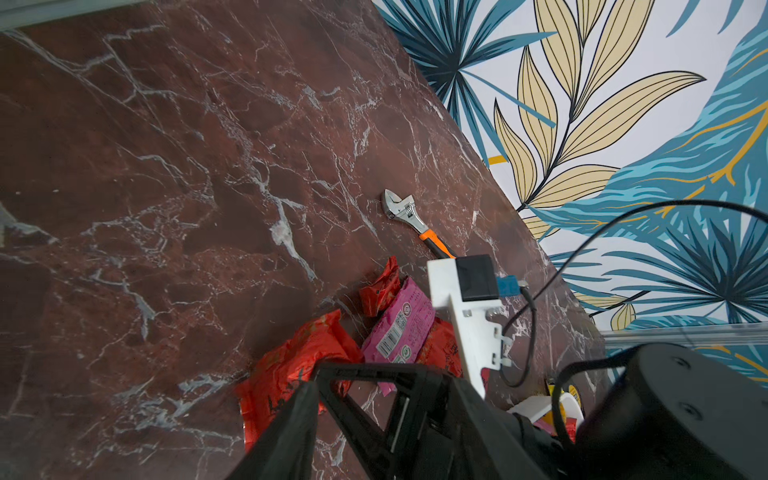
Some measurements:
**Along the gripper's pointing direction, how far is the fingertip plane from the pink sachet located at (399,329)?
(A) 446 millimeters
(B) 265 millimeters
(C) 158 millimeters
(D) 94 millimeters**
C

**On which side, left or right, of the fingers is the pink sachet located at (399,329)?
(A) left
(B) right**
B

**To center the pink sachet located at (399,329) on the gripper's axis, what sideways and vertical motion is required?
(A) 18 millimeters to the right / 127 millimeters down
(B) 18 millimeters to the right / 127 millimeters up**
A

